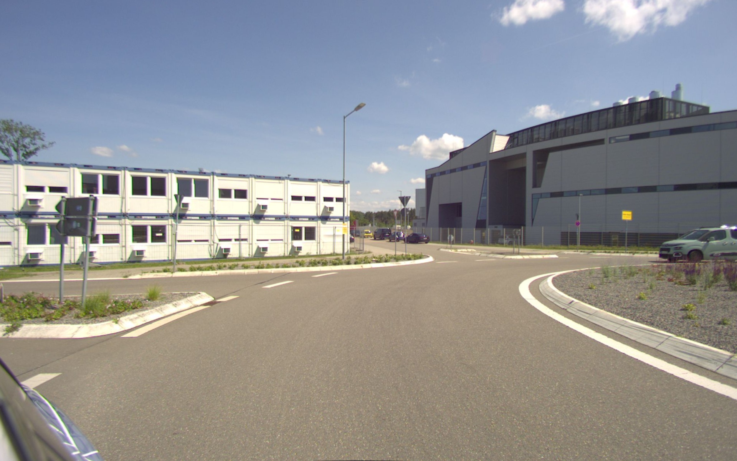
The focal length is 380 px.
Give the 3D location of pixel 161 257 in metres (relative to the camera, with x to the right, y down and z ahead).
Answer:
(-12.42, 1.70, 23.64)

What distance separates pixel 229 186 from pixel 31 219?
10.5 meters

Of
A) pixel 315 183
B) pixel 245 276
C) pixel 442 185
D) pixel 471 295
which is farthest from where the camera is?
pixel 442 185

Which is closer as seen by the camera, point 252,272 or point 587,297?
point 587,297

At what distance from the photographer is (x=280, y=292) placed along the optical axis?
969cm

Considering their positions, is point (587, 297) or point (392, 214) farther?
point (392, 214)

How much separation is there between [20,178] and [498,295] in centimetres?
2483

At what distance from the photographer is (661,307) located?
6027mm

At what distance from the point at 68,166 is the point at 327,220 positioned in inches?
621

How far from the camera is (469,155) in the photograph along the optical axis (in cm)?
6855

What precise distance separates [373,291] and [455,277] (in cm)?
417

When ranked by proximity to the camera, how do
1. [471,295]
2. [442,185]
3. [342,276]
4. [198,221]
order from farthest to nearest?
1. [442,185]
2. [198,221]
3. [342,276]
4. [471,295]

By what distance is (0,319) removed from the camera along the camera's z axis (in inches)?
246

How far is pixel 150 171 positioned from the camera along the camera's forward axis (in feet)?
76.5

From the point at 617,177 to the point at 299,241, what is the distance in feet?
133

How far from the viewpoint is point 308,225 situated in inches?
1099

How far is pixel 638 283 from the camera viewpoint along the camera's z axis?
349 inches

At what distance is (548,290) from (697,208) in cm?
4568

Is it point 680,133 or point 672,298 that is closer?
point 672,298

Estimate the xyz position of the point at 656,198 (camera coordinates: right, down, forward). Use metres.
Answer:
(33.48, -3.34, 43.57)

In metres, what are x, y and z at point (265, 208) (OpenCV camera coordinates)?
(-6.64, -1.37, 26.00)

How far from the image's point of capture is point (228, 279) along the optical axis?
13079 millimetres

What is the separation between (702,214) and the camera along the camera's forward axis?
40974mm
